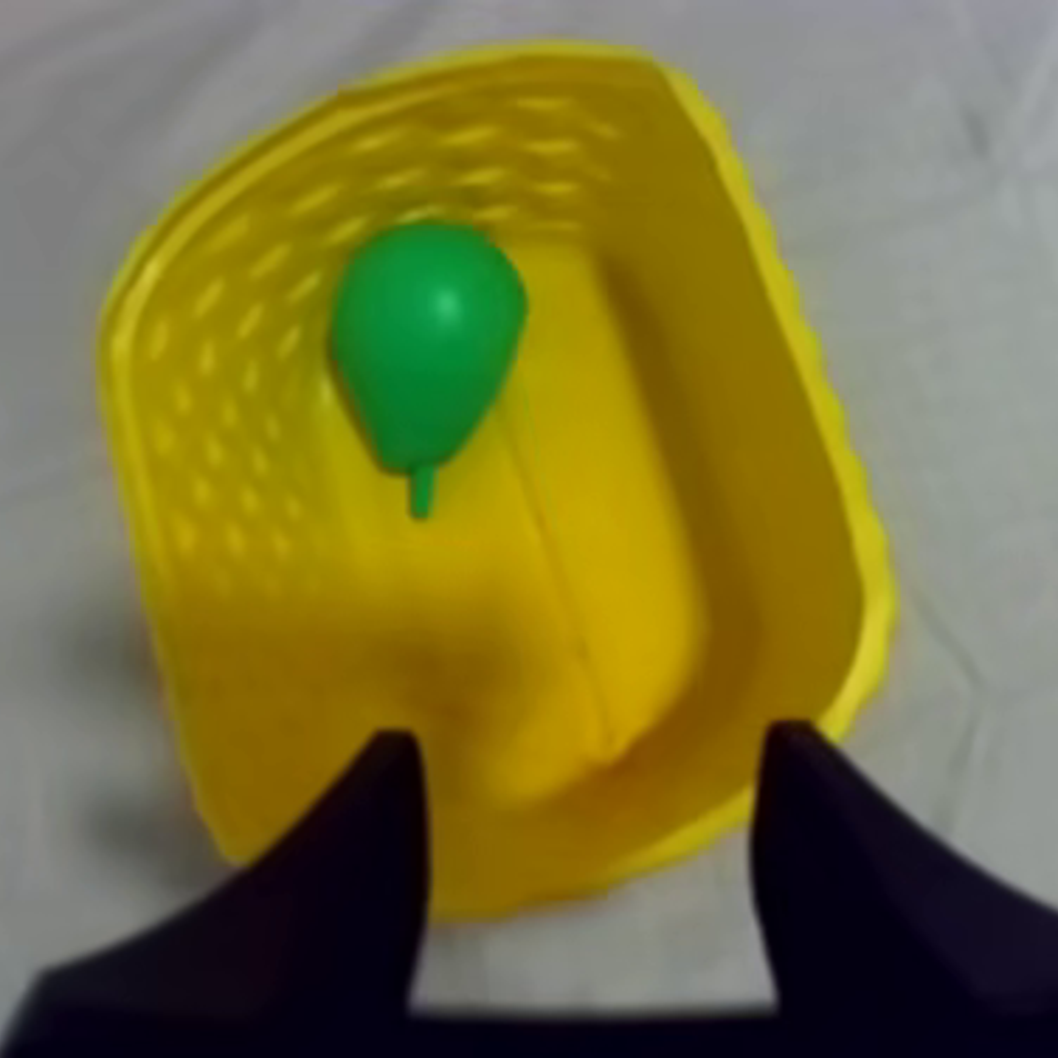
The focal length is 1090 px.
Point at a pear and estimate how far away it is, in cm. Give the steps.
Position in the image: (426, 333)
Edge pixels: (364, 431), (479, 231)
Size in pixels = √((479 − 364)² + (431 − 231)²) = 231 px
True size ≈ 8.0 cm
Depth = focal length × true size ÷ size in pixels = 1090 × 8.0 ÷ 231 = 37.7 cm
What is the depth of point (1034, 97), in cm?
38.1
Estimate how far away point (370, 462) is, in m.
0.41
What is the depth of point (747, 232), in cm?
27.2
